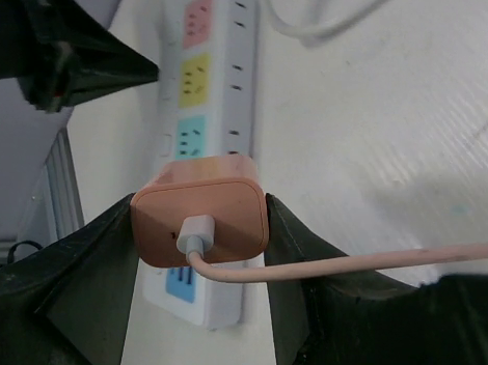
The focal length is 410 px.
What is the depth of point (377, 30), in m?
0.205
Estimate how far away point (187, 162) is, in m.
0.156
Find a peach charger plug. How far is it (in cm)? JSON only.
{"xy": [207, 207], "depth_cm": 12.5}
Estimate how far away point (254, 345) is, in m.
0.249
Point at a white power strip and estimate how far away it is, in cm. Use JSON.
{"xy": [214, 62], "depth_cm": 26.6}
